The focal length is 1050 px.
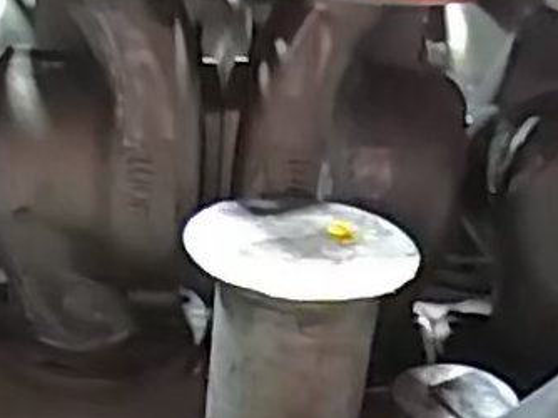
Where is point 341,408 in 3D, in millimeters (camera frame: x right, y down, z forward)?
(42, 136, 718)

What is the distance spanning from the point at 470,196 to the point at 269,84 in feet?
0.813

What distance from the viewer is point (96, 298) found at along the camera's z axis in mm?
893

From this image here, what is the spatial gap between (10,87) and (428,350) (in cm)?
45.1

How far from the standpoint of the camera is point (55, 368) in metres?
0.894

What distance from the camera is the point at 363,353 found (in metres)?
0.702

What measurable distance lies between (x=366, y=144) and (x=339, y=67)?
0.062 m

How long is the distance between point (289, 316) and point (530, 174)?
9.71 inches

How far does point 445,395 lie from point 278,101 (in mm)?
251

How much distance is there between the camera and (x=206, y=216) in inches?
29.15

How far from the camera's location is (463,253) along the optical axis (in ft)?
3.668

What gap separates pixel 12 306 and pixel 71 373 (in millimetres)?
92

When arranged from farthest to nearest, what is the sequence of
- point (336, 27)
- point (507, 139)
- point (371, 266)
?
point (507, 139), point (336, 27), point (371, 266)

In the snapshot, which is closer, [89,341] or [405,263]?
[405,263]

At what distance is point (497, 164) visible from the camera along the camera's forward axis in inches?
35.24

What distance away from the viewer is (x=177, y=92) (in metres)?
0.814

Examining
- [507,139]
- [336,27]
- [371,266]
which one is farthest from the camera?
[507,139]

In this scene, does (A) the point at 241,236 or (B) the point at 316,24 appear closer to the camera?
(A) the point at 241,236

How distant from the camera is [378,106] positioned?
0.836 meters

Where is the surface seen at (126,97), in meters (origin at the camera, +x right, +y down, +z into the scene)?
(-0.114, -0.083, 0.783)

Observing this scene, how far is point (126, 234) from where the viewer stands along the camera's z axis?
0.837 meters

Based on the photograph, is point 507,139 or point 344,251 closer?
point 344,251

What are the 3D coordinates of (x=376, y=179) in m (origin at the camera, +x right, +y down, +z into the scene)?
(0.077, -0.023, 0.850)
